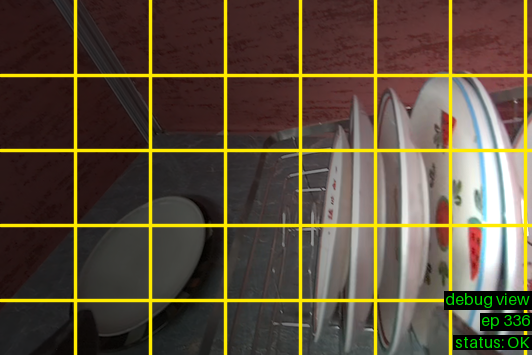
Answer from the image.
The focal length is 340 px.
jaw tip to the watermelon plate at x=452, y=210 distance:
222mm.
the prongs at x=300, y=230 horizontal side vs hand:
Right.
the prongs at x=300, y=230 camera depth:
449mm.
